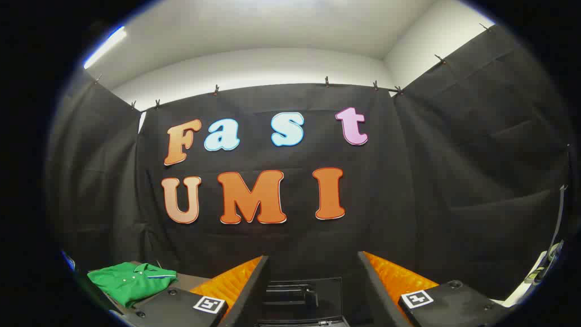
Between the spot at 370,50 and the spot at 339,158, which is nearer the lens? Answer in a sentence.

The nearer one is the spot at 339,158.

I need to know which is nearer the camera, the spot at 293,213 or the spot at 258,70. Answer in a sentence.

The spot at 293,213 is in front.

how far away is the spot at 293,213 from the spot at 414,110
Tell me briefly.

Roughly 1116 millimetres.

